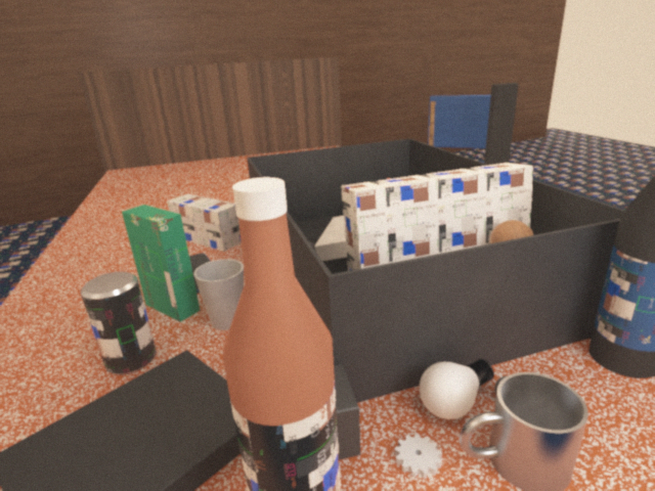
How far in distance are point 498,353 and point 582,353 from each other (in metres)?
0.116

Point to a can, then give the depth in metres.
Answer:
[119, 321], 0.527 metres

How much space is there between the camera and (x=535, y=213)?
26.87 inches

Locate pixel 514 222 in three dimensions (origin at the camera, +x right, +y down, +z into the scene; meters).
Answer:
(0.257, -0.032, 0.590)

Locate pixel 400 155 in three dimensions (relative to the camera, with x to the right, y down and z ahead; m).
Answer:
(0.179, -0.219, 1.051)

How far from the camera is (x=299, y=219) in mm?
1033

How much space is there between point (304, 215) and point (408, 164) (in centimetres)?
29.0

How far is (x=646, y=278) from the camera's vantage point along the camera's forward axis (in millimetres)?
461

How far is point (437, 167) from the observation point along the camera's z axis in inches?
37.07

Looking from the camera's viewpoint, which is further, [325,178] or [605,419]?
[325,178]

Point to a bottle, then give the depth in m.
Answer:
(278, 358), 0.265 m

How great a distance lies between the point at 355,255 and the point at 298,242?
9.3 centimetres

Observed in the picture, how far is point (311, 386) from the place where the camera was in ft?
0.908

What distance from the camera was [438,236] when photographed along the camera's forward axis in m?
0.601

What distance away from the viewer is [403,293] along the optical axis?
0.454 meters

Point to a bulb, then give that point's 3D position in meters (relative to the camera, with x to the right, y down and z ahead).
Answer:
(453, 387), at (0.129, 0.145, 0.439)

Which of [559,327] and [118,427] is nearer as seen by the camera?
[118,427]

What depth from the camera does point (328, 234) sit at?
800 mm

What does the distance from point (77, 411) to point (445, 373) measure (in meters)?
0.398

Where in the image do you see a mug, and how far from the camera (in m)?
(528,444), 0.366 m

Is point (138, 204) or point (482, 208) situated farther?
point (138, 204)
